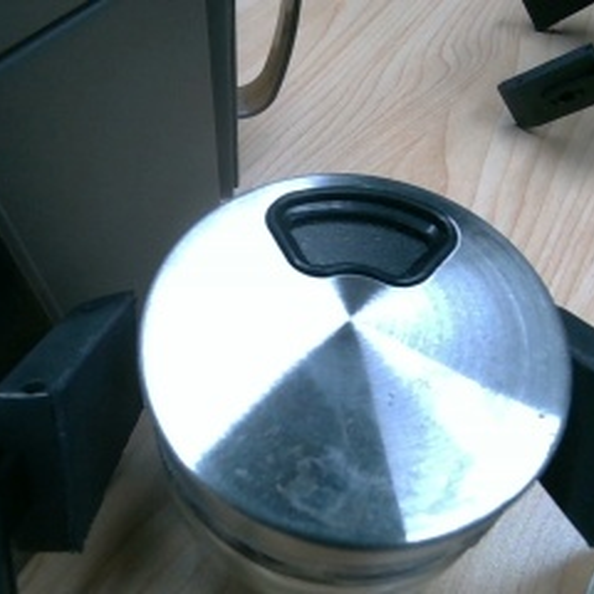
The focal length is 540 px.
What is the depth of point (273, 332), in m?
0.076
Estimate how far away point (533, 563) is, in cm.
16.1
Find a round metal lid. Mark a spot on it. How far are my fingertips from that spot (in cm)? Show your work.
Where the fingertips would meet: at (303, 333), depth ≈ 11.4 cm
Round metal lid: at (357, 389), depth ≈ 7.1 cm
Forward = object depth − fingertip depth = 7.1 − 11.4 = -4.3 cm
Right of the fingertips ≈ 0.4 cm
Down from the fingertips ≈ 0.5 cm
Total distance = √(forward² + right² + down²) = √((-4.3)² + 0.4² + 0.5²) = 4.3 cm
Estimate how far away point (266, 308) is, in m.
0.078
